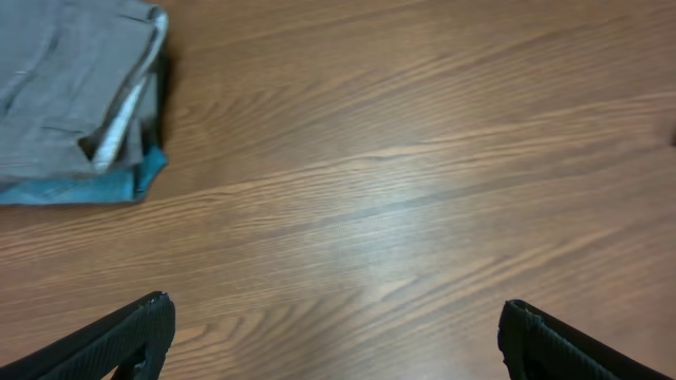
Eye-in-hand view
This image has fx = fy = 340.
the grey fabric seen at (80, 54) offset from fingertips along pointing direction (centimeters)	32
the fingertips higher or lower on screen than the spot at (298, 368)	higher
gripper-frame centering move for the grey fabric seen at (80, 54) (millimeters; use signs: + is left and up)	[276, 44]
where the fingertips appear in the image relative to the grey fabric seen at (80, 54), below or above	below
